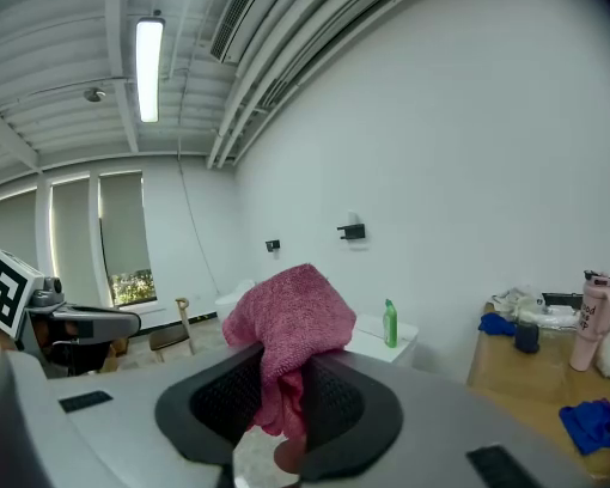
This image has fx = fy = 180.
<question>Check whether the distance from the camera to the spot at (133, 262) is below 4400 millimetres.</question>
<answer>yes</answer>
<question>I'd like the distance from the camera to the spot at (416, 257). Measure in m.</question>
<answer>0.883 metres or so.</answer>
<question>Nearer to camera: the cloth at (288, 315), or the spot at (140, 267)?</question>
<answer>The cloth at (288, 315), by the look of it.</answer>
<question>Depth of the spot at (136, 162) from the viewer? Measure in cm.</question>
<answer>Estimated at 179.3 centimetres.</answer>
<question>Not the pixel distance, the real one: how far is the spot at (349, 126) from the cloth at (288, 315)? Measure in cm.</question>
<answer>About 129.4 centimetres, straight-line.</answer>
